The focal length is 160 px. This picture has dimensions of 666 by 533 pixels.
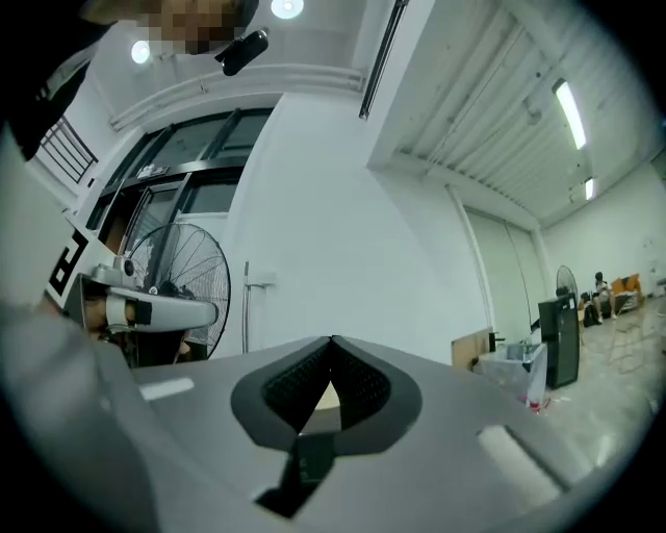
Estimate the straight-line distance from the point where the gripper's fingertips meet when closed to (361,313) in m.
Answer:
0.912

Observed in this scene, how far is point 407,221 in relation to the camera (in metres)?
1.269

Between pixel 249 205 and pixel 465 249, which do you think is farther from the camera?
pixel 465 249

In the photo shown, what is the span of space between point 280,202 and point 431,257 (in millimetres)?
1295

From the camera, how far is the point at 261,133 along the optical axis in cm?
136.7

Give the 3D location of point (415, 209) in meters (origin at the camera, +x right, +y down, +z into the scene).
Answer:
(0.784, -0.486, 1.341)

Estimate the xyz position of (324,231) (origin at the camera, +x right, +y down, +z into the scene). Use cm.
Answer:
(-5.9, -21.0, 109.7)

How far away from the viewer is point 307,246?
1.040m

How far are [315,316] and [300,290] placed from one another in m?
0.183

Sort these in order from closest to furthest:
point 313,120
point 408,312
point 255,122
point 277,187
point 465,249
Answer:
point 408,312 → point 277,187 → point 465,249 → point 313,120 → point 255,122

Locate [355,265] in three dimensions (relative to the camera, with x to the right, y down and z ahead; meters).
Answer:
(0.155, 0.031, 1.050)

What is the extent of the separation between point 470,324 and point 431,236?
33.87 inches

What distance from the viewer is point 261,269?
939 millimetres

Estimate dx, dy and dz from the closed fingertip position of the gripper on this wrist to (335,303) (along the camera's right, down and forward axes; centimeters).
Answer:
(2.6, 20.7, 84.3)

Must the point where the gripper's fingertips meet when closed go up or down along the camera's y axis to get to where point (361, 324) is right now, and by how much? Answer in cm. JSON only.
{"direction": "down", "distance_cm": 34.0}

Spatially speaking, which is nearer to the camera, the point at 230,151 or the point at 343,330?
the point at 343,330

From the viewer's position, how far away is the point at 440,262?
1.194m

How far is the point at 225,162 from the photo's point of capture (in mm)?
1420

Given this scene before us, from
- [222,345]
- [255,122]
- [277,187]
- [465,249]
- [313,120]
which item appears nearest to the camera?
[222,345]

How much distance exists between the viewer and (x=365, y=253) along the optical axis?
1094 mm

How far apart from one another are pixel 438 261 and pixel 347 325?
3.103 ft

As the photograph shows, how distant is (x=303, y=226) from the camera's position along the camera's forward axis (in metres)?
1.083

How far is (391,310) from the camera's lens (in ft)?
3.249

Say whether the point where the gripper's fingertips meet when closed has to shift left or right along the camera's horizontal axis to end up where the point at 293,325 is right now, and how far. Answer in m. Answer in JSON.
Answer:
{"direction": "left", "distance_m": 0.218}

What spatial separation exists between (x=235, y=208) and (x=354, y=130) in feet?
5.643

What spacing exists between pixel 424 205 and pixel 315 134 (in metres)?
1.406

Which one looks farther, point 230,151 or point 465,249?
point 230,151
